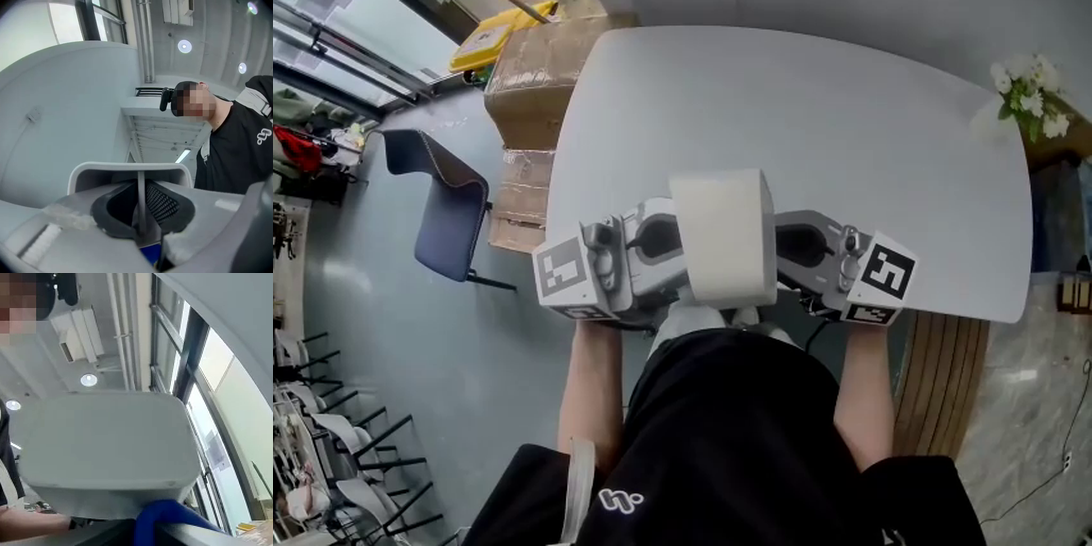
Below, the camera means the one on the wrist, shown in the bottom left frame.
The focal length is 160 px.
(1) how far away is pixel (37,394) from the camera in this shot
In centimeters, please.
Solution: The camera is 517.9 cm from pixel (37,394).
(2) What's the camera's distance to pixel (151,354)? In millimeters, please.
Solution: Roughly 4255 mm.
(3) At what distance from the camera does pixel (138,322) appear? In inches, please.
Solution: Close to 134.4 in.
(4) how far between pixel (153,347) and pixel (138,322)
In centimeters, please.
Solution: It comes to 82.9 cm.
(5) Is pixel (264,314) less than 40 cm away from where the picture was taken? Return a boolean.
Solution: False
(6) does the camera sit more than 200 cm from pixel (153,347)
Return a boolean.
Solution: True
